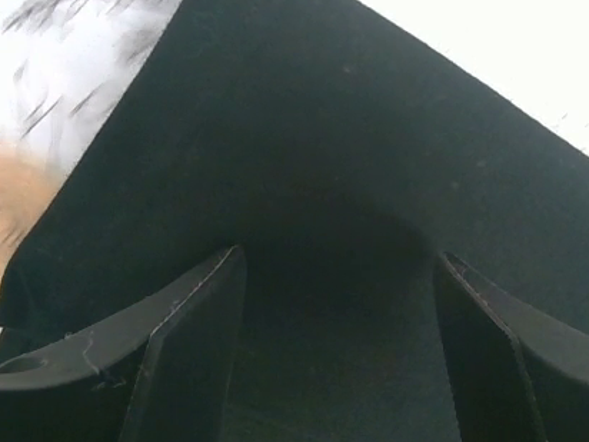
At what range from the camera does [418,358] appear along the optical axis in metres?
0.17

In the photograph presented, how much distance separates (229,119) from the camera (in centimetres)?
14.3

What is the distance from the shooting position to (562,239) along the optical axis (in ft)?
0.54

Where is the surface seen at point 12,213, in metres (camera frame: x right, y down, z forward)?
(-0.070, -0.002, 0.144)

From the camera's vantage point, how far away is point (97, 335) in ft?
0.30

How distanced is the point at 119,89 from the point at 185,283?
0.05 meters

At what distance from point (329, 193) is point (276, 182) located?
15mm

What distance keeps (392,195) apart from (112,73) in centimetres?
7.8

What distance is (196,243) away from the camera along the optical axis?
0.496ft

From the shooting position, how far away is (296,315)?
0.16 m

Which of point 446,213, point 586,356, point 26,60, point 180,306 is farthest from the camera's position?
point 446,213

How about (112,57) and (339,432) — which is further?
(339,432)

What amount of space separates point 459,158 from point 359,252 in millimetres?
38

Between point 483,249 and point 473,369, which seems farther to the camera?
point 483,249

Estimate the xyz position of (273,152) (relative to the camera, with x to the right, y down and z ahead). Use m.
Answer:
(-0.005, -0.018, 0.146)

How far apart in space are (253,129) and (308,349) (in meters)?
0.07

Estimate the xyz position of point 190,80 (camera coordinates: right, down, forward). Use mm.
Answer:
(-26, -35, 140)

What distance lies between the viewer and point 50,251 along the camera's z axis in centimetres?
14.7

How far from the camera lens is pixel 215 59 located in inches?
5.48

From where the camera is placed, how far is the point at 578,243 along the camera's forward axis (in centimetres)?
16.5

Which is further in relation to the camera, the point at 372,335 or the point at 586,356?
the point at 372,335

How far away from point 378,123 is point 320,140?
0.02 metres

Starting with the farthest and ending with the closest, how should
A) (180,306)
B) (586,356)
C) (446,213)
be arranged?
(446,213) → (180,306) → (586,356)
